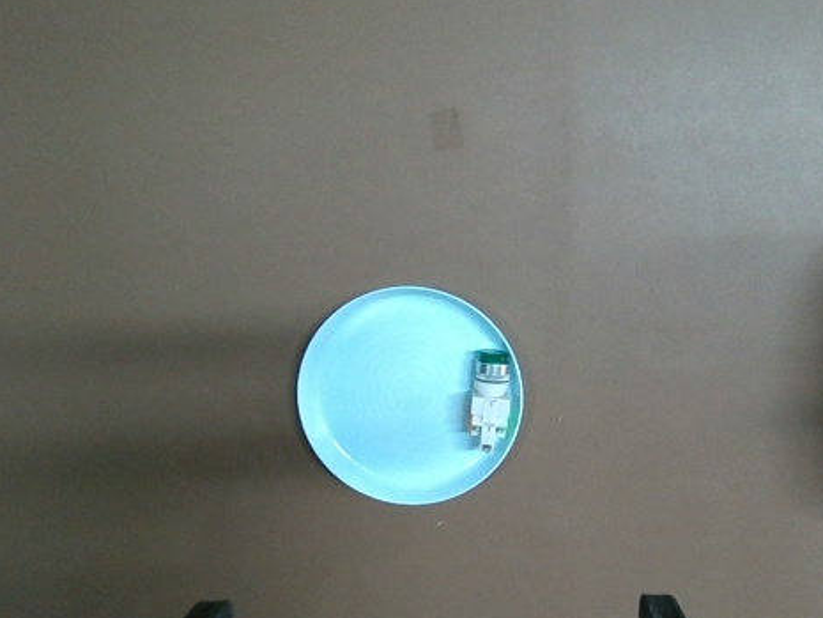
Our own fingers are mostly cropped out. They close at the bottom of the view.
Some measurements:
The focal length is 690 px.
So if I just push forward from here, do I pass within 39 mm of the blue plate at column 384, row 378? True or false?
false

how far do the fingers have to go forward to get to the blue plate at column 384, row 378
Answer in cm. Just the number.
41.1

